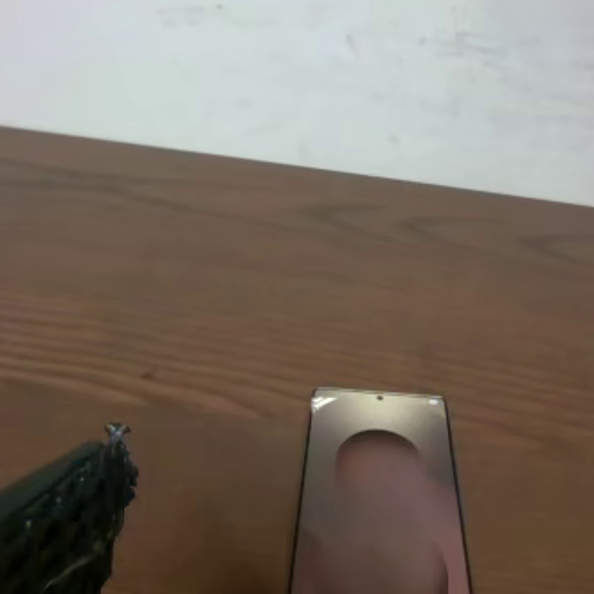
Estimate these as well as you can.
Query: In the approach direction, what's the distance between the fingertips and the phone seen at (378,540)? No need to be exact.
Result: 11 cm.
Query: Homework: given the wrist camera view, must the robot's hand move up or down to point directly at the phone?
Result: Down.
